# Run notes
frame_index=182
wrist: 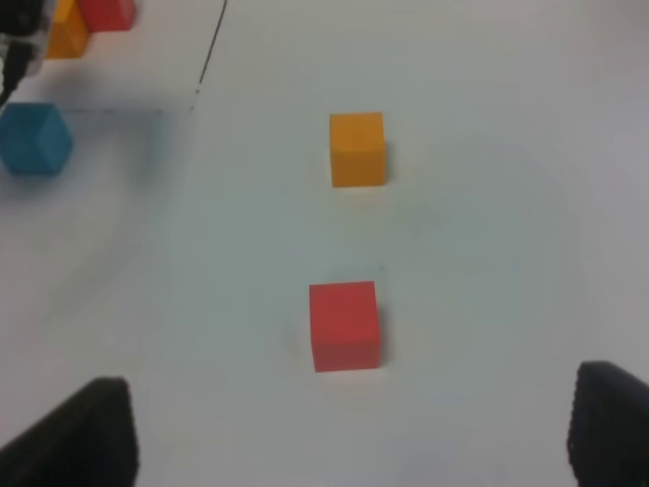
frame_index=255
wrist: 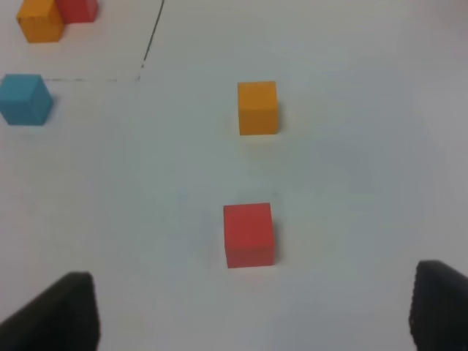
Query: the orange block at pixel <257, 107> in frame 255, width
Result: roughly 3.8 centimetres
